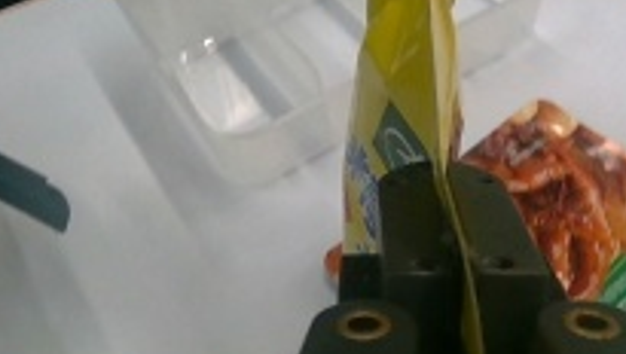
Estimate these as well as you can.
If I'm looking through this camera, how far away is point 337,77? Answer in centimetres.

Approximately 41.2 centimeters.

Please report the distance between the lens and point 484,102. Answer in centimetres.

Looks like 38.1 centimeters.

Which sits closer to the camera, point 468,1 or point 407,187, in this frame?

point 407,187

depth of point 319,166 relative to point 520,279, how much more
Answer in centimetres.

It's 29.5 centimeters deeper.

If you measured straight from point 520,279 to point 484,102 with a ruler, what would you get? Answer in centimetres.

approx 32.1 centimeters

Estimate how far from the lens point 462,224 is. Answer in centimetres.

Approximately 8.7 centimeters.

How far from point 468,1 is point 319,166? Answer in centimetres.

About 16.7 centimeters.

